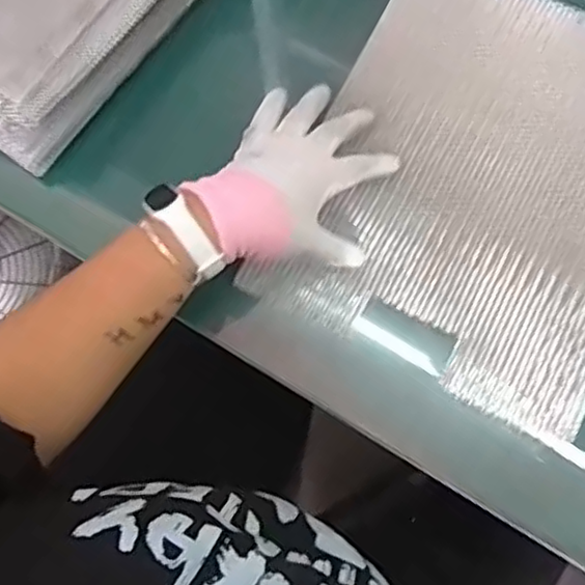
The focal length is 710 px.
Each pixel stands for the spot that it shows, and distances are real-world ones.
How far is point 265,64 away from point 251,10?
84 millimetres

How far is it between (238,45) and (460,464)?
2.137ft

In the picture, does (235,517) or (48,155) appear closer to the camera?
(235,517)

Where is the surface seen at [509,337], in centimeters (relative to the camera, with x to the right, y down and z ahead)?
(16.5, 3.4, 53.3)

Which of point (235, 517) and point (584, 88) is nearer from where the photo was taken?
point (235, 517)

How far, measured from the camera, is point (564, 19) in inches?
22.35

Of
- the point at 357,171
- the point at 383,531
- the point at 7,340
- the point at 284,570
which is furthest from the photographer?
the point at 383,531

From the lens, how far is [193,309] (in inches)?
22.70

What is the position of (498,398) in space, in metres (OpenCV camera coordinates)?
(0.152, 0.078, 0.521)

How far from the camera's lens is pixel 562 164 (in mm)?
553

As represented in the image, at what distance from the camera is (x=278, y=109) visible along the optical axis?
1.801 feet

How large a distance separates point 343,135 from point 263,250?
12.1 cm

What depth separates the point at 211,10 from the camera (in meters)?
0.637

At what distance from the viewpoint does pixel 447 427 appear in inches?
21.57

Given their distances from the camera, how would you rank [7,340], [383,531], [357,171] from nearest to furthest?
[7,340], [357,171], [383,531]

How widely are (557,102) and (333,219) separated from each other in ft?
0.679

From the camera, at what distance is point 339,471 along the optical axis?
3.700 ft

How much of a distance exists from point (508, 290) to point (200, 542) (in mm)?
317

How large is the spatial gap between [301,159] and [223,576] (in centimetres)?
30.1

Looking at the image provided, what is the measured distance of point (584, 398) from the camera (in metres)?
0.512

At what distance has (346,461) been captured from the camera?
3.700 feet

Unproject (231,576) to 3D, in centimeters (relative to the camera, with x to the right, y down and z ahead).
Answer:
(-2.8, 13.0, 33.3)

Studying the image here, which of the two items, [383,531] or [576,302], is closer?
[576,302]
